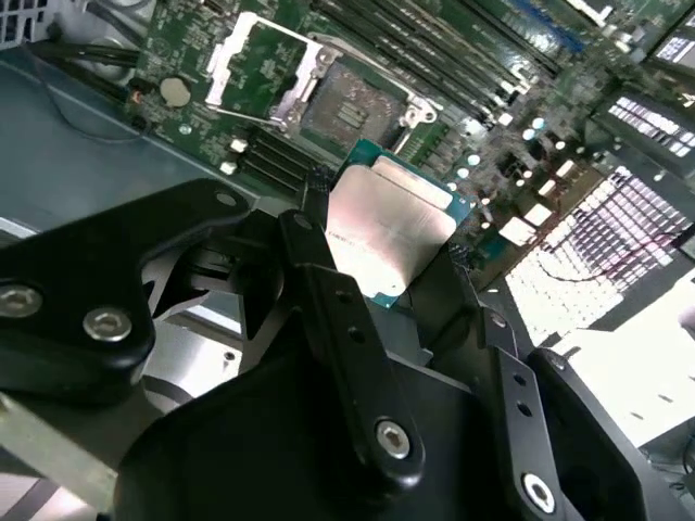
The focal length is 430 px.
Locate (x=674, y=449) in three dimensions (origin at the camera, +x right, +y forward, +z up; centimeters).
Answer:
(151.9, 196.6, -88.4)

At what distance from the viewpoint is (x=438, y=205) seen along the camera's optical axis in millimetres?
140

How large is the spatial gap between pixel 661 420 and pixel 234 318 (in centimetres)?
56.4

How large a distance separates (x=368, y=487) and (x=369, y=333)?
29 millimetres

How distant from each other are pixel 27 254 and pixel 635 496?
0.114m

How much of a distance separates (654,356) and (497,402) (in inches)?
19.45

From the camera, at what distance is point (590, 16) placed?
208 millimetres

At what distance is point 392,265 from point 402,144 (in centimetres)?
18.1

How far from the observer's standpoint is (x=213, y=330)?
0.737ft

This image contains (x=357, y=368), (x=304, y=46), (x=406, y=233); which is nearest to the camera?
(x=357, y=368)

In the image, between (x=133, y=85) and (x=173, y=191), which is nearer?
(x=173, y=191)

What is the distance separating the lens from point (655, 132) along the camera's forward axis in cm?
24.2

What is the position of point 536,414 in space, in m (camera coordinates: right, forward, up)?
(0.037, 0.084, -0.031)

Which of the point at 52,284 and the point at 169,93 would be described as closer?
the point at 52,284

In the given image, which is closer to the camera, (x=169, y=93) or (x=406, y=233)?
(x=406, y=233)

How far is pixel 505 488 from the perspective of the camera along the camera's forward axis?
6.6 cm

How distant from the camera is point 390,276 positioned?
6.04 inches

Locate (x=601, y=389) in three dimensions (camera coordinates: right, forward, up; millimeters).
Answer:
(297, 496, -152)

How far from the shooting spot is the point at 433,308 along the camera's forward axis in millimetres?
139

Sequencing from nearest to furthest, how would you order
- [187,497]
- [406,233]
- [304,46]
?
[187,497], [406,233], [304,46]

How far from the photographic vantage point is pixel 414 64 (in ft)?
0.938

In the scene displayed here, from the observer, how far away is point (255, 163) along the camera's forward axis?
0.328 metres

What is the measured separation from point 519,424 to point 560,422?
0.027 metres
